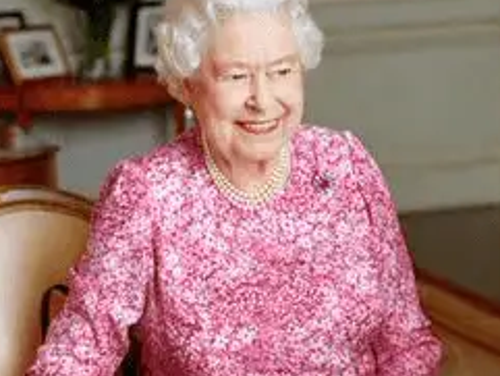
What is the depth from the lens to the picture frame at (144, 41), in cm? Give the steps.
Edges: (147, 0), (137, 73)
True size across the view ≈ 31.4 cm
Apparent size = √((147 - 137)² + (73 - 0)²) = 74 px
Focal length ≈ 1750 px
Depth = focal length × true size / apparent size = 1750 × 31.4 / 74 = 742.6 cm
